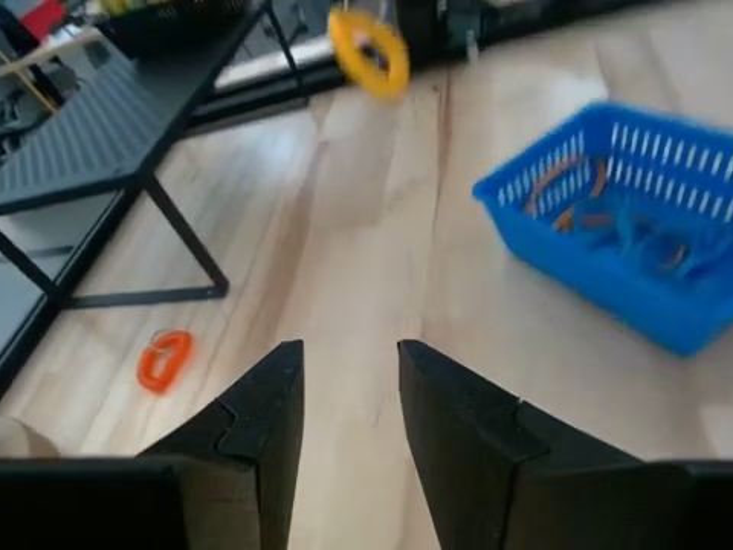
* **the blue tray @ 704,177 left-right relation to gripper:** right
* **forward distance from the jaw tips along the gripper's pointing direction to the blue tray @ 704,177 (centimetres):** 19.3
